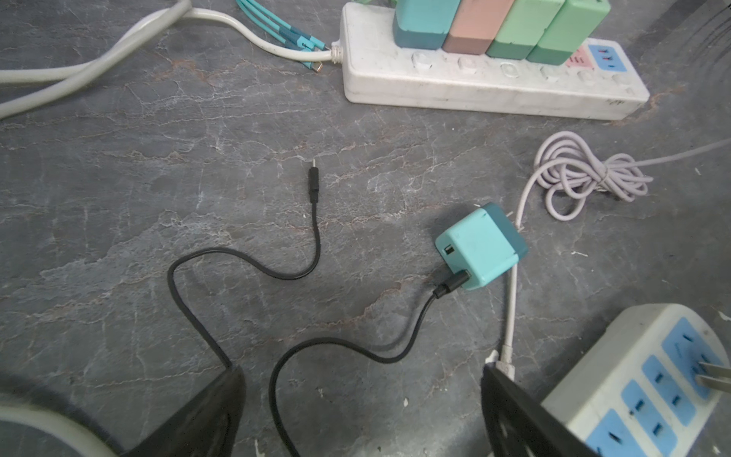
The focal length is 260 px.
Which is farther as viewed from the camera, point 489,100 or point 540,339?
point 489,100

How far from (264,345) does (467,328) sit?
0.424 ft

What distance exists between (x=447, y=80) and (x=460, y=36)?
33 millimetres

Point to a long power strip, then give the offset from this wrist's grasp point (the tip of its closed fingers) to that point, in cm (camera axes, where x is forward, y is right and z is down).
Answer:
(474,87), offset (12.1, 9.5, -16.5)

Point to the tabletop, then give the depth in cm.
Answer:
[118, 198], 16.1 cm

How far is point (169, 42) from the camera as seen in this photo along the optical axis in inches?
8.23

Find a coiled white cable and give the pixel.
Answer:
[581,174]

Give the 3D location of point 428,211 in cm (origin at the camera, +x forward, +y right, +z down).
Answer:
(19.7, 5.1, -1.5)

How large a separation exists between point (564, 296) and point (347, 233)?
0.169 m

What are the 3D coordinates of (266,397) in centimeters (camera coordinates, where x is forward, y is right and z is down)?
(13.9, -5.2, 8.4)

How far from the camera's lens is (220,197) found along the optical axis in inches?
6.79

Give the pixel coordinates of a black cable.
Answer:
(260, 267)

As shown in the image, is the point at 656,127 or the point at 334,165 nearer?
the point at 334,165

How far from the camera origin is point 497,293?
0.602ft

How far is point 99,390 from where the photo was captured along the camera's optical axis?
12.8cm

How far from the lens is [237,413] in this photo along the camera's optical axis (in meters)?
0.089

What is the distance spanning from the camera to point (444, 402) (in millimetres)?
153

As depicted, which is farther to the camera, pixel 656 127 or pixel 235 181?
pixel 656 127

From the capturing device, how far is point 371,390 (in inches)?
5.87

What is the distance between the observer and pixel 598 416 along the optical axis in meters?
0.137

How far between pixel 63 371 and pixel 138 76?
0.189 meters
